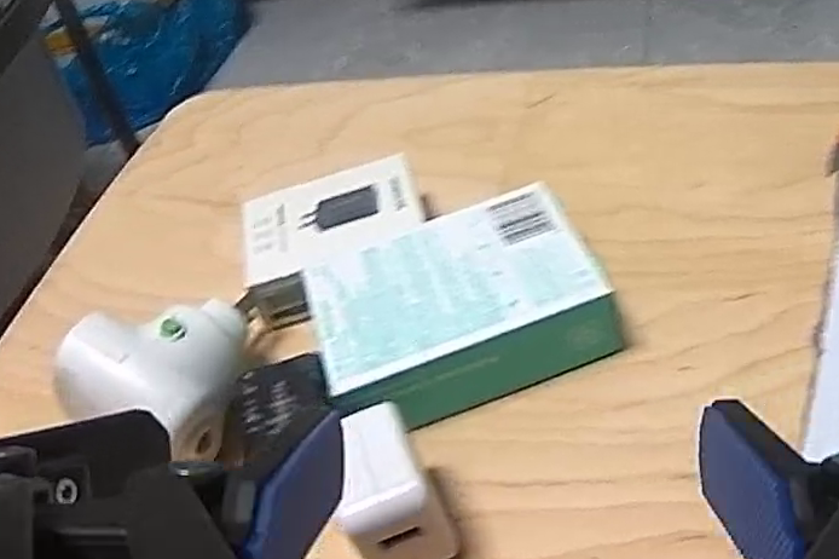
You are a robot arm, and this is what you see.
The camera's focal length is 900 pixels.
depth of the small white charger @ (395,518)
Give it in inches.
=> 9.4 inches
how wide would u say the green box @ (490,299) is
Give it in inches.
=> 3.9 inches
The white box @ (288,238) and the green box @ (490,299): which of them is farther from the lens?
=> the white box
